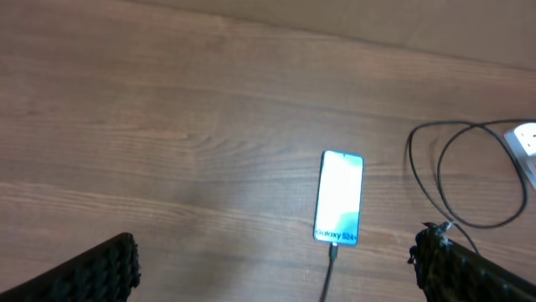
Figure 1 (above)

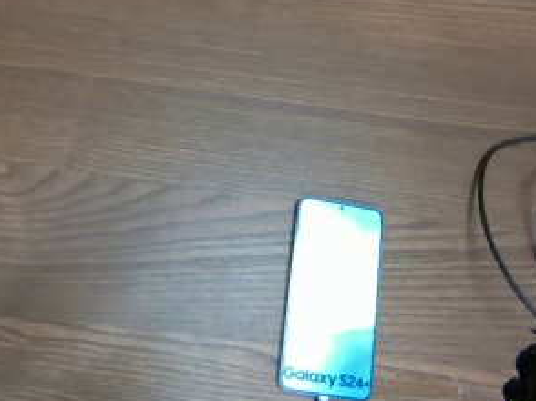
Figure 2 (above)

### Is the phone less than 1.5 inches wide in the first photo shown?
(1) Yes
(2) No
2

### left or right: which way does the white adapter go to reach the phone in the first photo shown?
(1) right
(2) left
2

